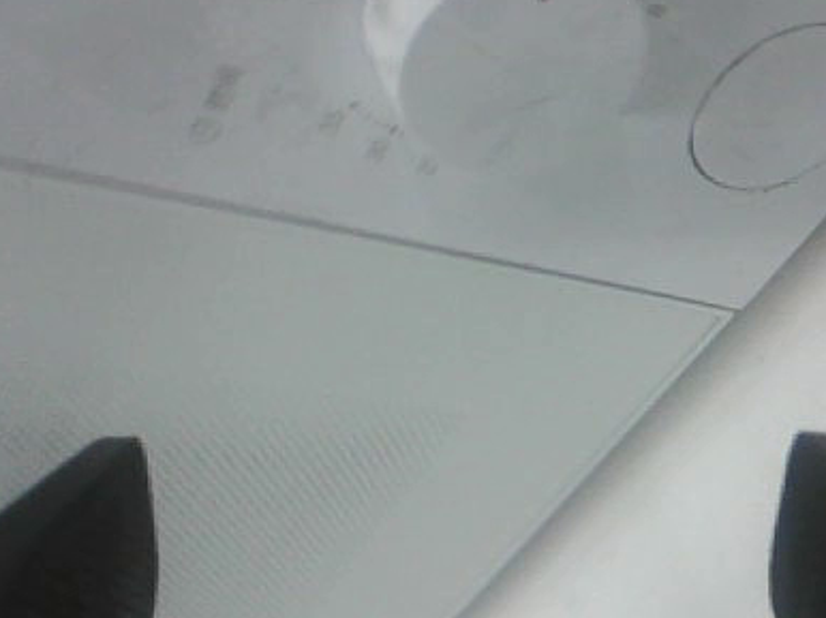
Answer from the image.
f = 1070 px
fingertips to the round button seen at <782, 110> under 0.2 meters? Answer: Yes.
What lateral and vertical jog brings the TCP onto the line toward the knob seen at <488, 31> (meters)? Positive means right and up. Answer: 0.005, 0.048
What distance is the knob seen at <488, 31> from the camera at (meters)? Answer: 0.138
